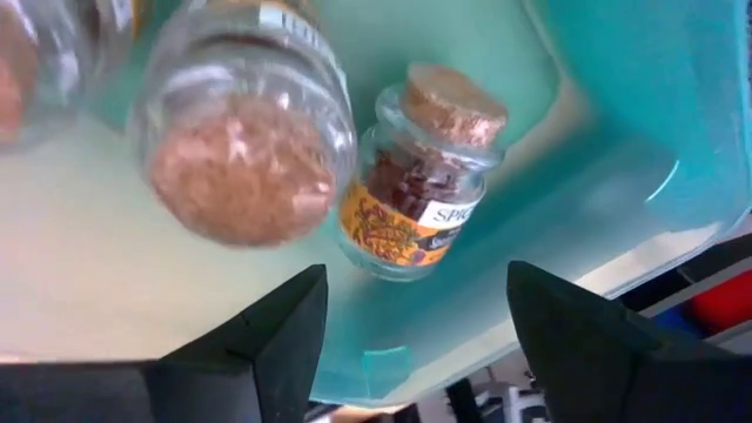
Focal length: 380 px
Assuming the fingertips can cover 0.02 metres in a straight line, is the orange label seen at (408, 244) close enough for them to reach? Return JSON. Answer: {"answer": true}
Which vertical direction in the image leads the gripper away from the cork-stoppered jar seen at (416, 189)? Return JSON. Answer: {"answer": "down"}
